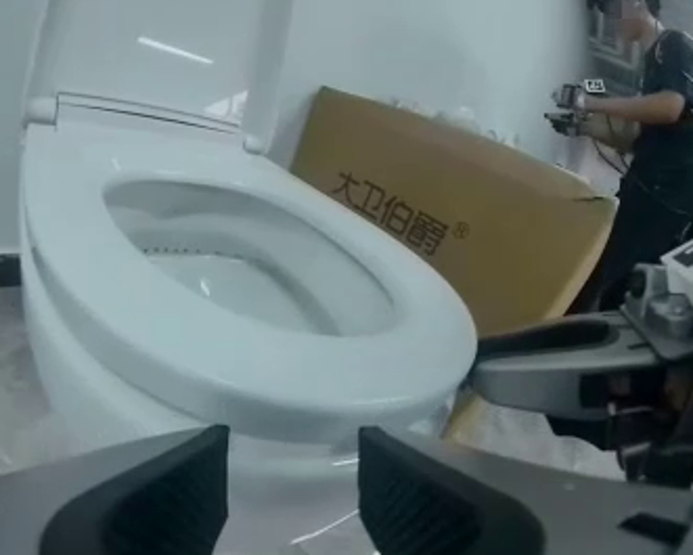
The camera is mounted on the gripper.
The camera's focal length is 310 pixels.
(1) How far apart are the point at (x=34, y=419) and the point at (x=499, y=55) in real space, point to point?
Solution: Approx. 223.1 cm.
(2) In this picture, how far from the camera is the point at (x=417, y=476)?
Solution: Approx. 6.8 cm.
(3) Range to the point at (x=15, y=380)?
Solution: Approx. 37.0 cm.
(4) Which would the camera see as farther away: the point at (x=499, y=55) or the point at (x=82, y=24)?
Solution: The point at (x=499, y=55).
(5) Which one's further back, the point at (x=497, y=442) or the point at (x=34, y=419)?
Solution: The point at (x=497, y=442).
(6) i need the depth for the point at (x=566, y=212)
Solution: Approx. 51.6 cm.
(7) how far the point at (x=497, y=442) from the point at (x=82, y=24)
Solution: Approx. 126.3 cm.
